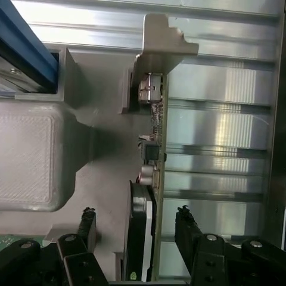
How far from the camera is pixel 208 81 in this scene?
0.211 m

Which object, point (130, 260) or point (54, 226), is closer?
point (130, 260)

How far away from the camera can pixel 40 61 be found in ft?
0.417

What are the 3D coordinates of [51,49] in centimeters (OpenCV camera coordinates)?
(-6.1, -6.3, 15.4)

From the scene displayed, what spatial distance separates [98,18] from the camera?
20.1 centimetres

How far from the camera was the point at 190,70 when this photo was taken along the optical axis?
0.209 m

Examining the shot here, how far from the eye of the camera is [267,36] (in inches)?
8.47

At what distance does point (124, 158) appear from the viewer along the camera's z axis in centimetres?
20.0

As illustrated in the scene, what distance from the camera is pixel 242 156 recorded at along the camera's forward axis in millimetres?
216

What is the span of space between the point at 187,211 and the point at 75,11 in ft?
0.610

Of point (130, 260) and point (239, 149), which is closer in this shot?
point (130, 260)

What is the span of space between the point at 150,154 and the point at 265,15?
0.585 feet

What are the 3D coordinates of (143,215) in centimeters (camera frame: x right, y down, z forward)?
(0.0, 3.9, 12.6)

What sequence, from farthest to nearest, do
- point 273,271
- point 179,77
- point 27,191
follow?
point 179,77 → point 273,271 → point 27,191

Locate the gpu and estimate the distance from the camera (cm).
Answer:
[153, 156], 13.0 cm

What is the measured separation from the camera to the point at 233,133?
21.5cm

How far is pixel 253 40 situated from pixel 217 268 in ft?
0.663

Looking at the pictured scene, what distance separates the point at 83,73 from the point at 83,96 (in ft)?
0.065
